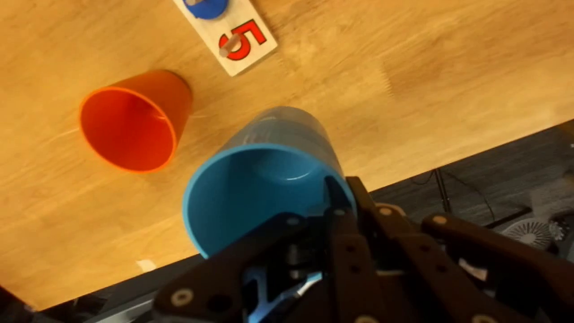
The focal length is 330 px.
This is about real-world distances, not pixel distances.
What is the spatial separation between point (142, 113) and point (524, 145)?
1.32 metres

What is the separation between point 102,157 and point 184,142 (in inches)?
3.77

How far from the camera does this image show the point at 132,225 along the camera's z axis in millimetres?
437

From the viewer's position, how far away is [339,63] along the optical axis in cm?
30.7

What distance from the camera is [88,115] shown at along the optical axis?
0.26 metres

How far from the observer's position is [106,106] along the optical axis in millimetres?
282

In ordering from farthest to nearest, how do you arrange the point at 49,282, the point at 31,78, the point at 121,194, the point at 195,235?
the point at 49,282 > the point at 121,194 > the point at 31,78 > the point at 195,235

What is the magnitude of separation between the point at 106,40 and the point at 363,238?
0.31m

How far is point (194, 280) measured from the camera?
0.09 m

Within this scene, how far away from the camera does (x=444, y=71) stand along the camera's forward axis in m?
0.30

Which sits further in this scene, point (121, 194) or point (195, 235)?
point (121, 194)

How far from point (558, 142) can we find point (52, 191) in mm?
1478

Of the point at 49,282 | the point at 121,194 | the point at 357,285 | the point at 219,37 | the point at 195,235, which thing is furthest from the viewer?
the point at 49,282

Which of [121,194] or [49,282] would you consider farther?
[49,282]

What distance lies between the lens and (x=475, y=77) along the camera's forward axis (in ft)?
1.00

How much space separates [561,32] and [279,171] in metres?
0.27

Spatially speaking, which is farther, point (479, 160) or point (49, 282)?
point (479, 160)

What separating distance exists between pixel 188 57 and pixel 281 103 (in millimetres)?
99

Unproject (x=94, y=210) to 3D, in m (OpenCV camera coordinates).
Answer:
(-0.249, 0.061, 0.426)

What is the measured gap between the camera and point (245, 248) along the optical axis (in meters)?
0.10

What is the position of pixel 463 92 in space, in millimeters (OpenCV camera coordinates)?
(168, -68, 313)

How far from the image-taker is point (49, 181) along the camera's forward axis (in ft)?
1.33

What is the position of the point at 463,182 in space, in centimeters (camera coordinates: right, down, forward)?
(68.4, 7.4, 127.8)
